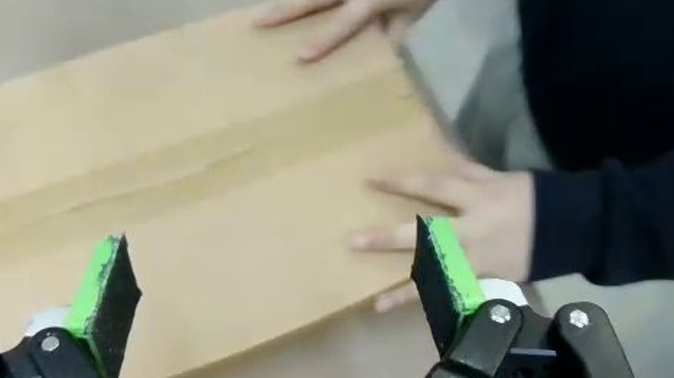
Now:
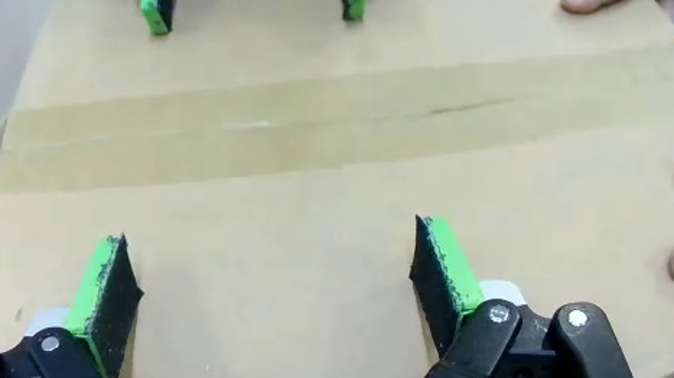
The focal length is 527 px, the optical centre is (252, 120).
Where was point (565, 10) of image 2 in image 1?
[302, 66]
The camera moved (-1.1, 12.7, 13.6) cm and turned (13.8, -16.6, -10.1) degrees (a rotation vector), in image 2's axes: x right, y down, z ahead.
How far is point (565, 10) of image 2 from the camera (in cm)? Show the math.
Same point in image 1: (302, 66)
Lens distortion: too large to triangulate
Depth by eye ~ 23.5 cm
